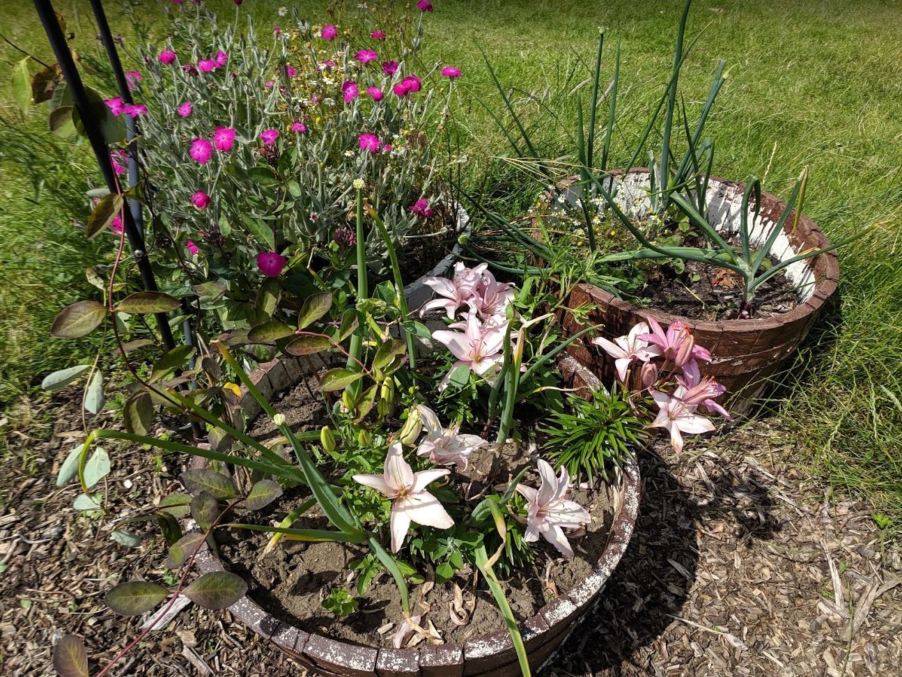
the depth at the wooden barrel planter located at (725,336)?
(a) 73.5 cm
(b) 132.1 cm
b
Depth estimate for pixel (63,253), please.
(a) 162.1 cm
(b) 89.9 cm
a
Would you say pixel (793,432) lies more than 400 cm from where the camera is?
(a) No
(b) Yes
a
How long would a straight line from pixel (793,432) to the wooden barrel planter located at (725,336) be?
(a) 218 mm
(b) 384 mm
b
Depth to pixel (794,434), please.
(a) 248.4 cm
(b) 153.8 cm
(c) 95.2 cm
b
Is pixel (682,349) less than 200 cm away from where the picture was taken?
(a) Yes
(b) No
a
